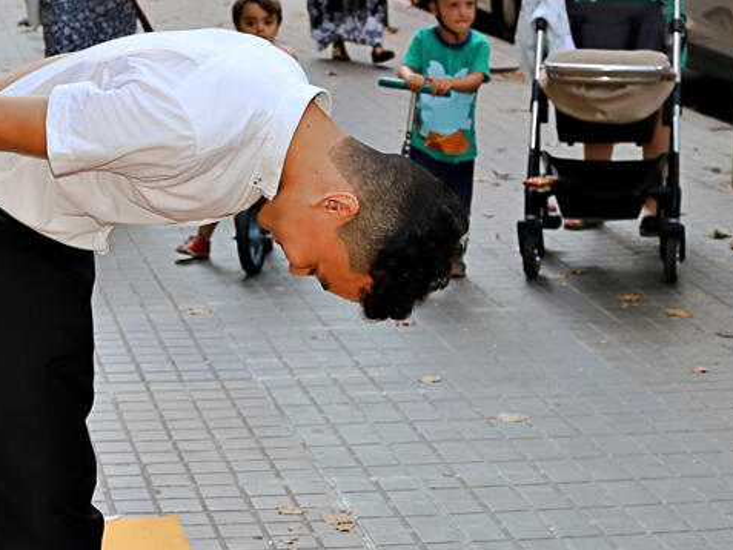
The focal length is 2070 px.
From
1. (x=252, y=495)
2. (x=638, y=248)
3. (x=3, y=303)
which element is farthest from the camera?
(x=638, y=248)

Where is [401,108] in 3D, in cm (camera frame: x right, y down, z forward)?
(22, -105, 1306)

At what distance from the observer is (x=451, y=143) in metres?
8.47

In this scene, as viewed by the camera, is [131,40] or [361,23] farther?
[361,23]

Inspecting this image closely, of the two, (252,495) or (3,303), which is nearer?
(3,303)

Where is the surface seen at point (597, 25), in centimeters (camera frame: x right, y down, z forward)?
(102, -111, 916)

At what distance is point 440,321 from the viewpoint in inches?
321

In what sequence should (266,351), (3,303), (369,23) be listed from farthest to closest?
(369,23), (266,351), (3,303)

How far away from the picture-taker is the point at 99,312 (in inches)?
329

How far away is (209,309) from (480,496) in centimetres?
252

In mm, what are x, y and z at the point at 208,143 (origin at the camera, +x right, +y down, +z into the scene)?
(-260, -217, 3442)

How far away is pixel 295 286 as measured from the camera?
876 centimetres

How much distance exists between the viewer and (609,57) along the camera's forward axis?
28.1 ft

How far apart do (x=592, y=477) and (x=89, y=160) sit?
3162 millimetres

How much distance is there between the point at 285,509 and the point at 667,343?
90.7 inches

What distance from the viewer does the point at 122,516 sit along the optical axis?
5.94 metres

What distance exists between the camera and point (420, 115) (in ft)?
27.7

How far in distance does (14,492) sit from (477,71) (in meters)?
5.03

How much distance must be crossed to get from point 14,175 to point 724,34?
9701 millimetres

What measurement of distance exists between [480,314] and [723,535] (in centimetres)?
264

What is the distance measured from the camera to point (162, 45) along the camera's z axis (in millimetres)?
3589

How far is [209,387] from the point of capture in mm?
7247
